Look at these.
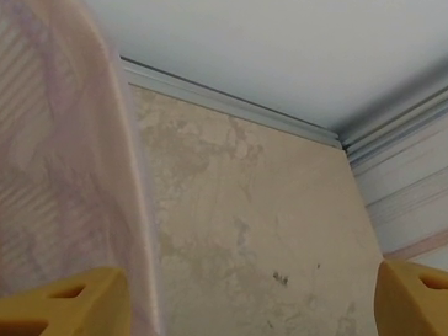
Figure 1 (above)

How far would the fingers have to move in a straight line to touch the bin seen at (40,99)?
17.1 cm.

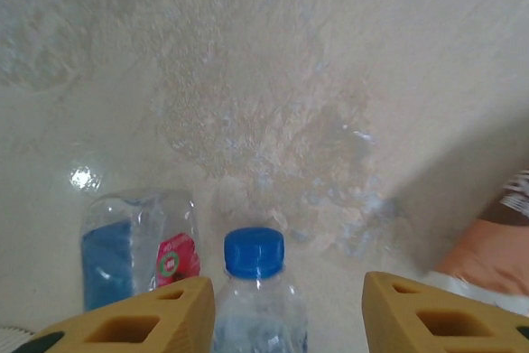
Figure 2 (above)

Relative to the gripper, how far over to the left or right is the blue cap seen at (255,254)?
Left by 1.5 cm.

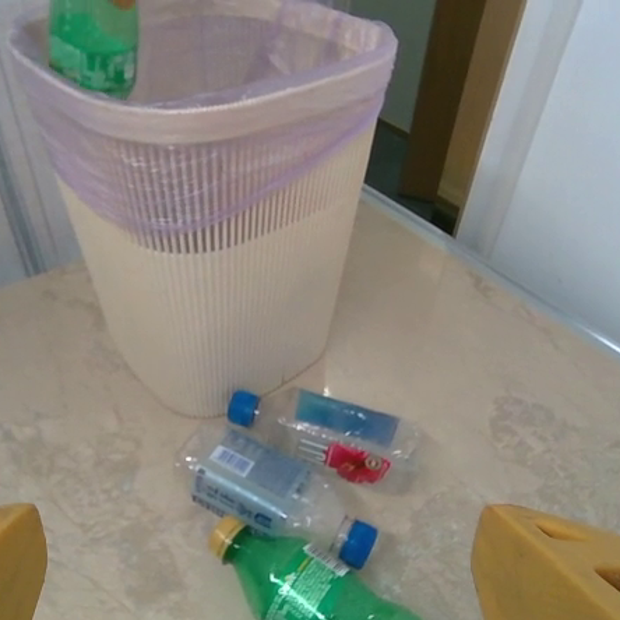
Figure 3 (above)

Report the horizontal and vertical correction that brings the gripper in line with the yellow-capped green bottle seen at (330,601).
Right by 4.5 cm, down by 23.3 cm.

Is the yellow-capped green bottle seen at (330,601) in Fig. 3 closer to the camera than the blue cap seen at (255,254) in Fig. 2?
Nope.

